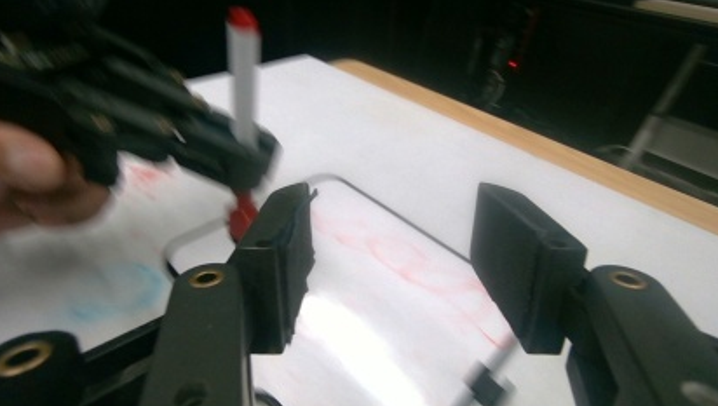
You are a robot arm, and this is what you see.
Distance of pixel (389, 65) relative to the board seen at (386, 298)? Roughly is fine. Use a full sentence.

The straight-line distance between the board seen at (386, 298) and pixel (389, 65) is 133 cm.

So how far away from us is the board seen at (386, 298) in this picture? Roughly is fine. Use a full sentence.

The depth of the board seen at (386, 298) is 24 cm.

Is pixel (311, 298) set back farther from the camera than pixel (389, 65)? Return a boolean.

False

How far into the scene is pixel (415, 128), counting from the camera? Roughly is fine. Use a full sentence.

Relative to the camera, pixel (415, 128) sits at a depth of 44 cm.

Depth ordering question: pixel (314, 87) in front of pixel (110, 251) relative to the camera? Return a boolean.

False

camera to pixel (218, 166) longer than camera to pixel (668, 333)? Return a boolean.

True

